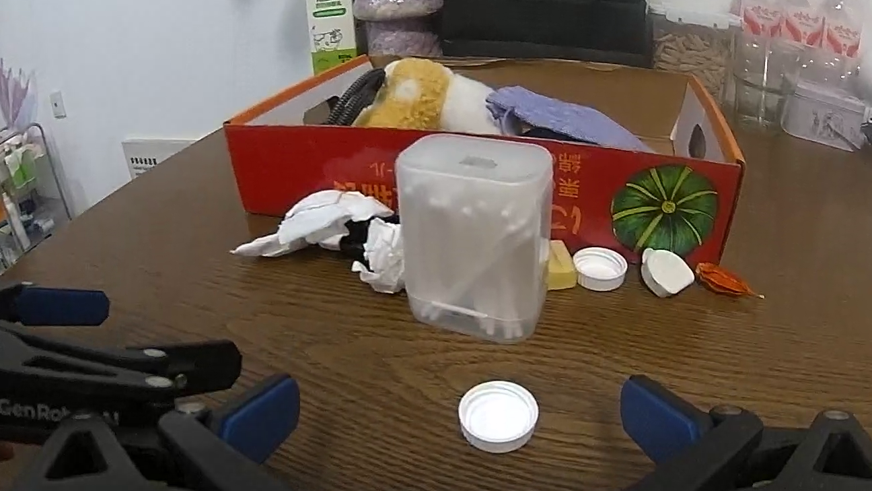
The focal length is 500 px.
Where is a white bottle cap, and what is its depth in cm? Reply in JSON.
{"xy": [499, 414], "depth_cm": 19.0}
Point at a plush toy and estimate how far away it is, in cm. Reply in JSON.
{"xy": [424, 101], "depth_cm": 36.3}
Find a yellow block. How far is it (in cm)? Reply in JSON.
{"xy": [561, 271], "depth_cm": 25.8}
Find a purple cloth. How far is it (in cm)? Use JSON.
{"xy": [563, 114], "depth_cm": 35.2}
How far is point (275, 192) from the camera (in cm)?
32.9
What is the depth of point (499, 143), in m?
0.216
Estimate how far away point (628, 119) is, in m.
0.446
